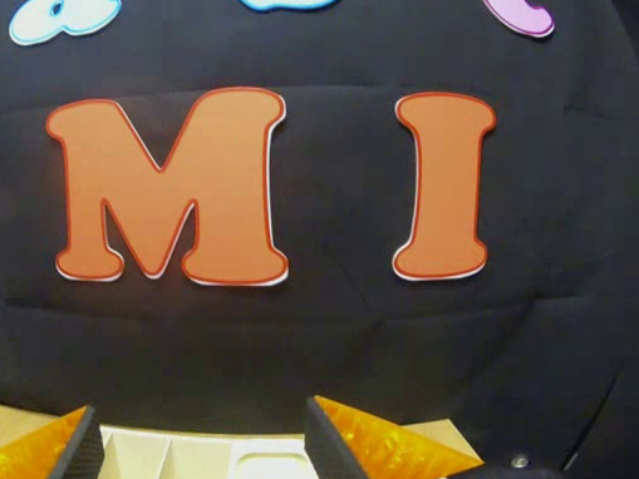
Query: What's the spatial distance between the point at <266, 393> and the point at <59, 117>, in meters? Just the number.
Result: 0.647
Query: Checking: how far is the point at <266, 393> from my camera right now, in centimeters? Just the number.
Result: 67.7
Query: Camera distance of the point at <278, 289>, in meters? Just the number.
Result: 0.605
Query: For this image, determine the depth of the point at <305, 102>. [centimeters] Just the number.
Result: 55.6
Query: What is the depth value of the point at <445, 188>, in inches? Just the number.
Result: 23.6
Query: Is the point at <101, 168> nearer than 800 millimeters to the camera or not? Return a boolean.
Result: true
